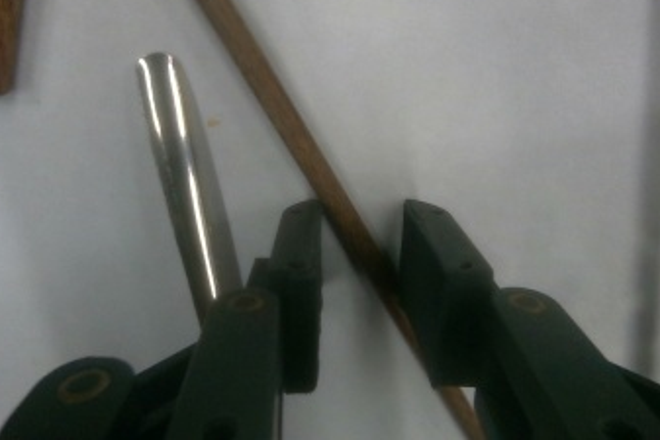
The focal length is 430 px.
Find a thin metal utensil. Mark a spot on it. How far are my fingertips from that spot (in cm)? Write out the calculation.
Where the fingertips would meet: pixel (358, 230), depth ≈ 11.2 cm
Thin metal utensil: pixel (177, 132), depth ≈ 10.0 cm
Ahead = object depth − fingertip depth = 10.0 − 11.2 = -1.2 cm
Right of the fingertips ≈ -4.3 cm
Down from the fingertips ≈ -2.4 cm
Total distance = √(ahead² + right² + down²) = √((-1.2)² + (-4.3)² + (-2.4)²) = 5.1 cm
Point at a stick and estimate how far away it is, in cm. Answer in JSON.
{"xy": [363, 251], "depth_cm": 10.8}
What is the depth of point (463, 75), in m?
0.100
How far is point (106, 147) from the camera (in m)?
0.101
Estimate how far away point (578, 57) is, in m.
0.100
